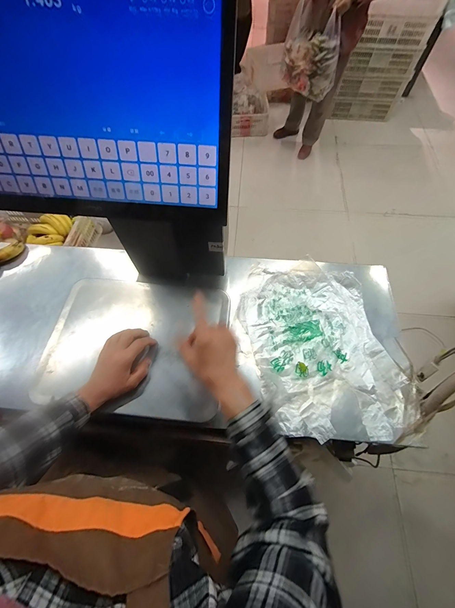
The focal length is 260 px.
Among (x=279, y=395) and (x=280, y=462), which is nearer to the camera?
(x=280, y=462)

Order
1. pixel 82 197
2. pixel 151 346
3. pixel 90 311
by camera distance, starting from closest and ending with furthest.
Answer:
pixel 82 197
pixel 151 346
pixel 90 311

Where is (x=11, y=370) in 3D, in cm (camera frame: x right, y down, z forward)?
(-53.0, 16.3, 64.4)

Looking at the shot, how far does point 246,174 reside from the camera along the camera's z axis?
2.444 metres

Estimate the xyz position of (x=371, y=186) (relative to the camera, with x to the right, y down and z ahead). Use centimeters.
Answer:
(129.4, -105.9, 236.6)

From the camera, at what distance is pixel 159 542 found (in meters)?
0.255

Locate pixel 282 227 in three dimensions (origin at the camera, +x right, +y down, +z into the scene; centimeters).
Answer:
(47.5, -66.8, 228.2)

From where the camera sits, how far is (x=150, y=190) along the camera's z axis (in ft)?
1.129

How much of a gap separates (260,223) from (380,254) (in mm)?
970

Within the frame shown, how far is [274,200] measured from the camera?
2.439m

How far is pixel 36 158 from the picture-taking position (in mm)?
333

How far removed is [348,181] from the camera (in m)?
2.438

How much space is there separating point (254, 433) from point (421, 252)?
2.099 meters

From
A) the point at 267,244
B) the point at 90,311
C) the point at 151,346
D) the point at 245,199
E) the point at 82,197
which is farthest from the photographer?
the point at 245,199

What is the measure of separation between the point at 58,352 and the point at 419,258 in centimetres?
219.5

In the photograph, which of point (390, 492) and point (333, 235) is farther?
point (333, 235)

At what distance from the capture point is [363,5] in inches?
60.55

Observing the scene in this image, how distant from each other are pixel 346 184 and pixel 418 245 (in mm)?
914

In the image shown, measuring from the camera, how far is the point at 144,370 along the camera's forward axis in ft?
1.733

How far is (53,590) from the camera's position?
8.22 inches

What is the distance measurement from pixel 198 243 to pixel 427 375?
0.652m

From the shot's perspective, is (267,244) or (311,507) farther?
(267,244)

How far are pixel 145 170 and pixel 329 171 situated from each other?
2.631 m
